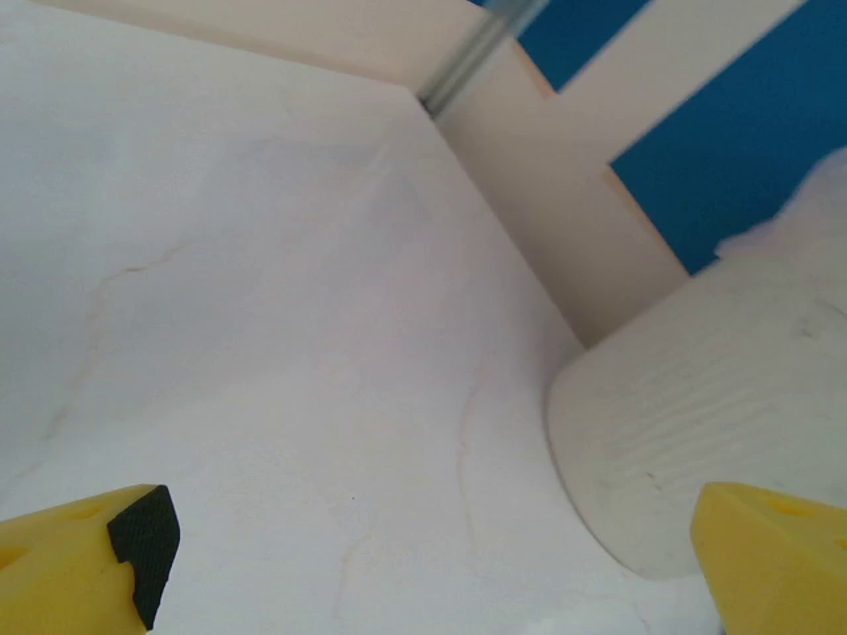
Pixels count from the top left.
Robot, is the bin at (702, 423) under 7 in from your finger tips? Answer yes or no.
No.
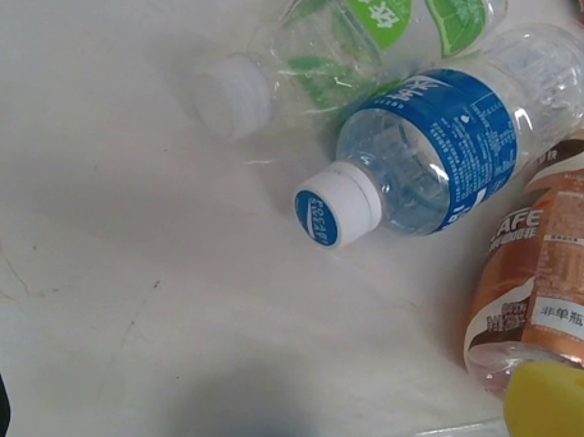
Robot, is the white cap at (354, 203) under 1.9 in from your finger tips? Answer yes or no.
No.
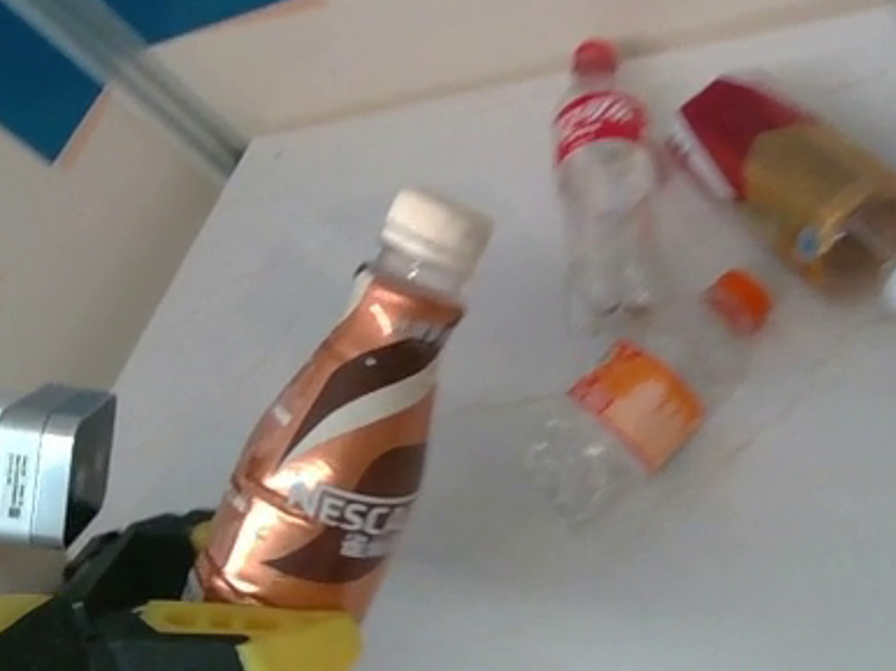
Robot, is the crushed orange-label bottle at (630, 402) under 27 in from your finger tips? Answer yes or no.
Yes.
